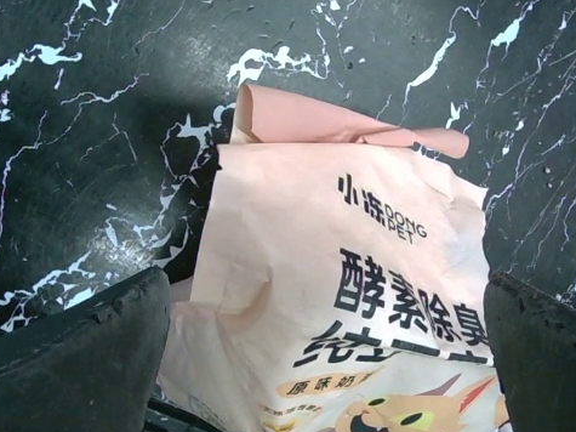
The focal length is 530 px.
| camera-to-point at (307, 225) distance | 176 millimeters |
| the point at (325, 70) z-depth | 332 millimeters |
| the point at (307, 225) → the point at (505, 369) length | 77 millimeters |
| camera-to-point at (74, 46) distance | 287 millimeters |
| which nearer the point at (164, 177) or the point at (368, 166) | The point at (368, 166) |
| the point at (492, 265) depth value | 412 millimeters |
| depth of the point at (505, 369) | 126 millimeters |
